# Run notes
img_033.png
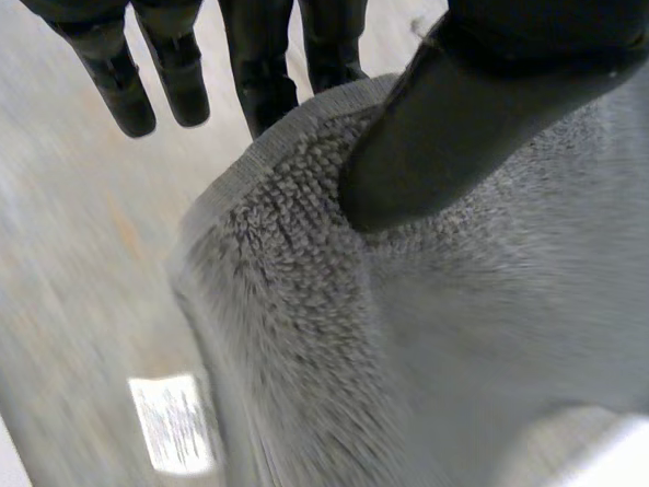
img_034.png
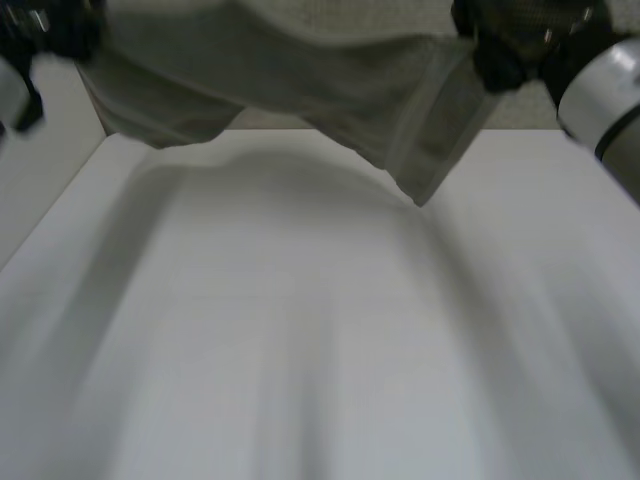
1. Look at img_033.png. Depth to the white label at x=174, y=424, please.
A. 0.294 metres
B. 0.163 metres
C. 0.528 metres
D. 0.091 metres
C.
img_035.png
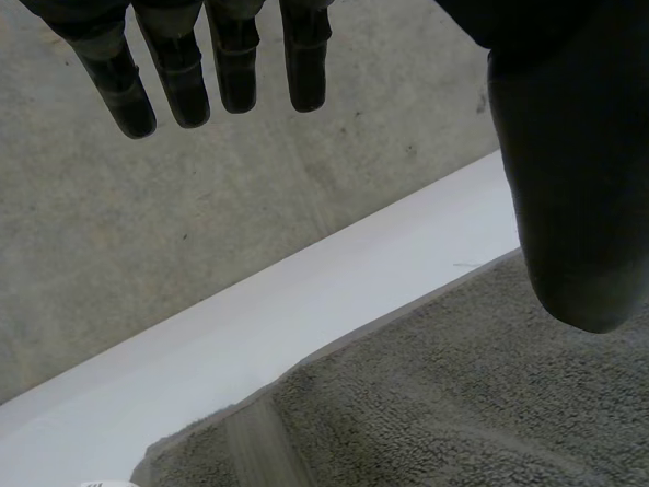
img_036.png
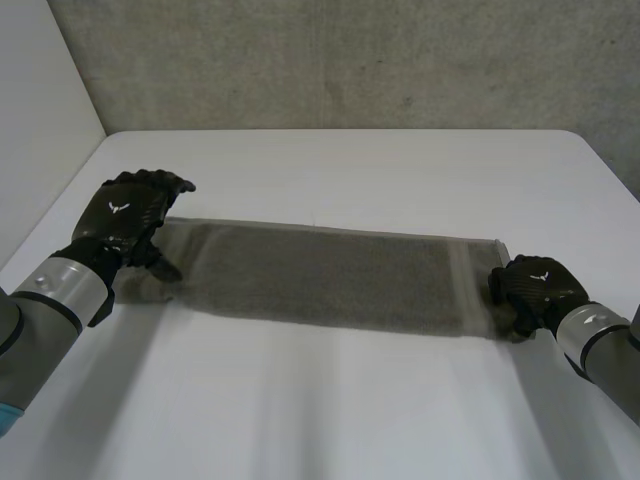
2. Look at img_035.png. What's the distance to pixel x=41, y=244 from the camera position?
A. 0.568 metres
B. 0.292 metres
A.
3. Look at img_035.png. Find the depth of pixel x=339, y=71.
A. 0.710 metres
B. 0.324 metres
A.
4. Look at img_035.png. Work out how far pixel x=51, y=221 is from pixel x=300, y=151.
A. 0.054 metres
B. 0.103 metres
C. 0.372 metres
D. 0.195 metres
C.
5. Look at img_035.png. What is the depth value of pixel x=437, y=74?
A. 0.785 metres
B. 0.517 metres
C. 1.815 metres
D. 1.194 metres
A.
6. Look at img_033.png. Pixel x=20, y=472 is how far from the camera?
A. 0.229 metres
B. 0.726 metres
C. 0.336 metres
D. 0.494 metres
D.
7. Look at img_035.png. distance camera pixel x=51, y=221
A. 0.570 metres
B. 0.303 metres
A.
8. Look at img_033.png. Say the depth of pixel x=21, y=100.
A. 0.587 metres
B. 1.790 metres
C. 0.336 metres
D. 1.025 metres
A.
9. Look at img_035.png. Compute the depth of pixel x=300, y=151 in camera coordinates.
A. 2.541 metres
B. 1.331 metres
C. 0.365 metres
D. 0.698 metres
D.
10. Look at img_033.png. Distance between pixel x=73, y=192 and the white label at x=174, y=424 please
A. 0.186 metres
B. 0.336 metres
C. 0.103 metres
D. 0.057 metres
B.
